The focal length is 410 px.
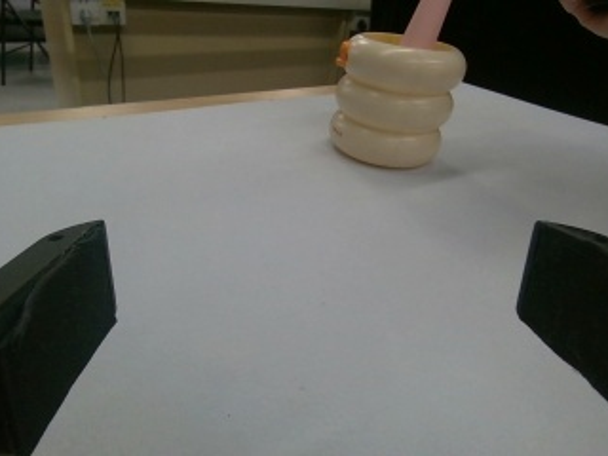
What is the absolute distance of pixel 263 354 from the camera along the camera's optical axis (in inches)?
7.21

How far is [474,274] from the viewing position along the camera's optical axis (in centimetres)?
25.9

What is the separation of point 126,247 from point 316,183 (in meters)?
0.16

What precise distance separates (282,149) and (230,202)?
11.2 cm

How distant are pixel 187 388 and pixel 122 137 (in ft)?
0.89

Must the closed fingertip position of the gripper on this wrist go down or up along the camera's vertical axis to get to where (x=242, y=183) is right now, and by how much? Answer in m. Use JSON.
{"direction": "up", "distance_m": 0.037}

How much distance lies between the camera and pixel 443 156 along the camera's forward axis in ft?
1.39

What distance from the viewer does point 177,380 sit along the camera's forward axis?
0.543ft

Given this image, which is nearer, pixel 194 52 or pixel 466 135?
pixel 466 135

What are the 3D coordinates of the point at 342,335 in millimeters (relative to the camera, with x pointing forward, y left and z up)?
(201, -18, -52)

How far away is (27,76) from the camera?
2639mm

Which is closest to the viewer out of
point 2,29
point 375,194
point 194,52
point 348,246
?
point 348,246

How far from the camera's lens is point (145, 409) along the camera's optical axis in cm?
15.3

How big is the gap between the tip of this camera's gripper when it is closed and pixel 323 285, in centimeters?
12.1

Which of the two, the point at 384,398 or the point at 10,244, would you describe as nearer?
the point at 384,398

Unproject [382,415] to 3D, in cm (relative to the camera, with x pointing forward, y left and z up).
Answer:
(16.7, -3.1, -7.5)

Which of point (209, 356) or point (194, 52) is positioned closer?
point (209, 356)

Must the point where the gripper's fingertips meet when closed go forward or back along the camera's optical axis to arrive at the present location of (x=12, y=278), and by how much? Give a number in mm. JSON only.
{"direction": "back", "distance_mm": 51}

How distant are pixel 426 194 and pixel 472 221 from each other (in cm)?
4.4

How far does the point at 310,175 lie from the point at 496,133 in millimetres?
279

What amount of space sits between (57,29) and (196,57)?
0.49 m

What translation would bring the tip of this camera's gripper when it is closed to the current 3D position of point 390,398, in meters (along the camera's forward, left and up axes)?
(0.063, -0.035, -0.069)

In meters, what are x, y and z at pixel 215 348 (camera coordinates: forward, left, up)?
(0.182, 0.040, -0.054)

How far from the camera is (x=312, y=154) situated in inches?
15.04

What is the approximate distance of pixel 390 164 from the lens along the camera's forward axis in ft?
1.20

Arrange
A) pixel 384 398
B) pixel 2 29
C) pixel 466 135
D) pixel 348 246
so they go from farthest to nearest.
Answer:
1. pixel 2 29
2. pixel 466 135
3. pixel 348 246
4. pixel 384 398

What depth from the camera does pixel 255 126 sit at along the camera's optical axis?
42.8 cm
